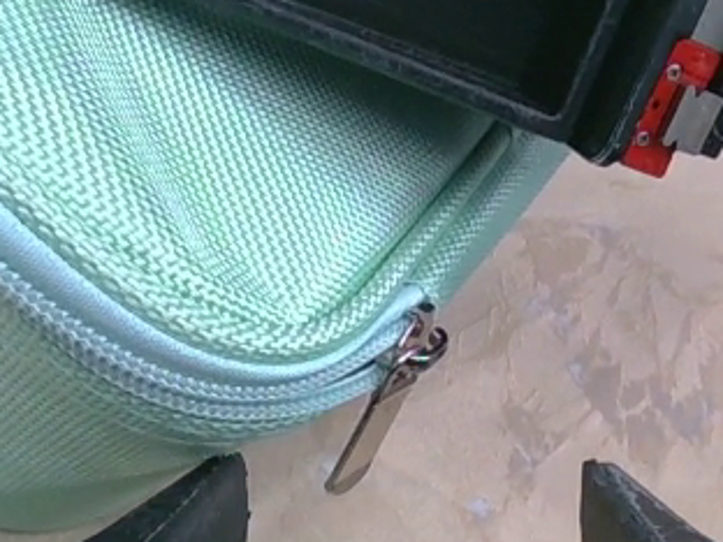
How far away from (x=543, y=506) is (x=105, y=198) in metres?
0.20

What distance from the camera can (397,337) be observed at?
133mm

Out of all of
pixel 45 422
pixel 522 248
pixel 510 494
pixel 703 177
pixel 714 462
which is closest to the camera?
pixel 45 422

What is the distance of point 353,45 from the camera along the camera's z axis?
0.434 feet

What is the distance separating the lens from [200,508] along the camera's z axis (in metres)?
0.12

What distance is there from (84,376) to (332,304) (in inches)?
1.37

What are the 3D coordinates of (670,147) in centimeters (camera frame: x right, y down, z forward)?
(4.5, -1.8, 12.8)

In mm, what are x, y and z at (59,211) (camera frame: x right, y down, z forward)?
(-33, -6, 103)

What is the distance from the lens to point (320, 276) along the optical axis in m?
0.13

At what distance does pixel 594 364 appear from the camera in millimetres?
315

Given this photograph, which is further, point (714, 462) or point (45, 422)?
point (714, 462)

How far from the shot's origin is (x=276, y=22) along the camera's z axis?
133mm

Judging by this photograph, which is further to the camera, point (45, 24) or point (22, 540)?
point (22, 540)

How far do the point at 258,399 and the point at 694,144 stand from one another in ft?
0.23

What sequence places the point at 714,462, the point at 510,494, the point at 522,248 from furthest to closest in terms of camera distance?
1. the point at 714,462
2. the point at 522,248
3. the point at 510,494

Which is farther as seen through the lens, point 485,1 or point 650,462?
point 650,462

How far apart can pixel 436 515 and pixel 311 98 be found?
0.14 metres

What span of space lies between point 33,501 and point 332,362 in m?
0.07

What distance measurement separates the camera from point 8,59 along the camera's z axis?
111mm

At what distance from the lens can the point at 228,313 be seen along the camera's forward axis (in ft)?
0.37

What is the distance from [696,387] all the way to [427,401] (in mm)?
154

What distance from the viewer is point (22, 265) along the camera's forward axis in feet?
0.33

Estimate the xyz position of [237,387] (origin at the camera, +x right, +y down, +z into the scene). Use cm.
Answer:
(-1.5, 1.5, 11.4)
